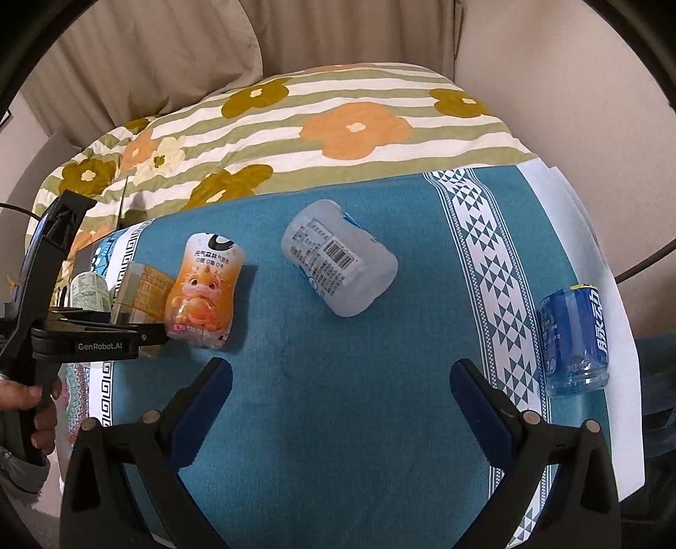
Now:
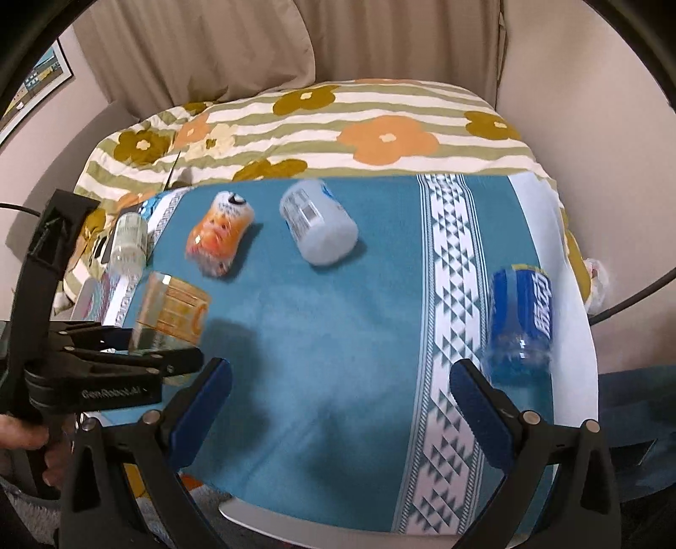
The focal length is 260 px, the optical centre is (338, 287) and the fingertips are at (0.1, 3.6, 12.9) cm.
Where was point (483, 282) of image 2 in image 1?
[528, 298]
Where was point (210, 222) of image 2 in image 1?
[191, 283]
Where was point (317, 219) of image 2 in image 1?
[354, 264]
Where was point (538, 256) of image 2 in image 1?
[567, 256]
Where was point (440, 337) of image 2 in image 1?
[502, 369]
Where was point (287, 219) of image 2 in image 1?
[301, 264]
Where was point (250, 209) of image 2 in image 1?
[239, 251]
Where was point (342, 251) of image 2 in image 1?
[379, 293]
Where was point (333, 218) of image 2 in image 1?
[373, 258]
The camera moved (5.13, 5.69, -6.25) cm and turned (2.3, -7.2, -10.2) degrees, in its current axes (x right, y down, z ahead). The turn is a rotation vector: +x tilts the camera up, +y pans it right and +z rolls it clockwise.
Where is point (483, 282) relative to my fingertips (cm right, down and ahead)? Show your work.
Match in image 1: (528, 298)
Lens distortion: too large to triangulate
Depth: about 23.9 cm
Right of the camera: about 15.0 cm
Down from the camera: about -0.5 cm
Offset = (right, down, depth) - fingertips = (15.0, -0.5, 23.9) - (0.1, 3.6, 12.9) = (14.9, -4.1, 11.0) cm
Between the fingers? no
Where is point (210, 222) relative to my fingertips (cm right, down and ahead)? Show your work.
Match in image 1: (191, 283)
Lens distortion: too large to triangulate
Depth: about 25.3 cm
Right of the camera: about -14.1 cm
Down from the camera: about -7.1 cm
Offset = (right, down, depth) - fingertips = (-14.1, -7.1, 25.3) - (0.1, 3.6, 12.9) = (-14.2, -10.7, 12.4) cm
Between the fingers? no
